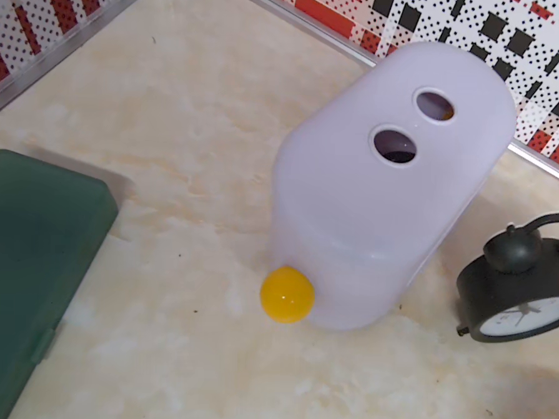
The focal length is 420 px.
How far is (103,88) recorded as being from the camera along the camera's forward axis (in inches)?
14.95

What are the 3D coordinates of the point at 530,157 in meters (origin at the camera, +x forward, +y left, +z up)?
(0.437, -0.284, 0.058)

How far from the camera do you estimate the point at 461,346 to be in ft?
0.97

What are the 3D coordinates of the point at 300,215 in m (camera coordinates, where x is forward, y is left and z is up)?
(0.219, -0.013, -0.004)

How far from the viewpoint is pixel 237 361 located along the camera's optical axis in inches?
10.97

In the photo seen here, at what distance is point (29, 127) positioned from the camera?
354 millimetres

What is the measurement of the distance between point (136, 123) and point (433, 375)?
287mm

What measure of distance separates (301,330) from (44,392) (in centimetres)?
14.8

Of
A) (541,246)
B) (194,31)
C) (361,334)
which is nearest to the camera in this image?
(541,246)

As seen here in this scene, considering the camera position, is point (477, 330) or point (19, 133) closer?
point (477, 330)

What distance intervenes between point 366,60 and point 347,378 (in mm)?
332

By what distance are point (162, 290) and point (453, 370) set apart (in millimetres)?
213

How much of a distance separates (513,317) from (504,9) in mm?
279

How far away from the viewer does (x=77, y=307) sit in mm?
290

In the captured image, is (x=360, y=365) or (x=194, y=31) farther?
(x=194, y=31)

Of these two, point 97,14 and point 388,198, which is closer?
point 388,198

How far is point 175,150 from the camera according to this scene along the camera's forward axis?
35.9 cm

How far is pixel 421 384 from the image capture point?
279mm

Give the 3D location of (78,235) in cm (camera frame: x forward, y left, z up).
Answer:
(28.8, 11.5, -1.7)

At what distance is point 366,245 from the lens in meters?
0.21

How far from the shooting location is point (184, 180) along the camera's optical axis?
34.6cm

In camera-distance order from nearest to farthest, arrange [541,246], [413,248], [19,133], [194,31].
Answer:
[413,248] < [541,246] < [19,133] < [194,31]

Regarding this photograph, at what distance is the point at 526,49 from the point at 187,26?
1.058ft
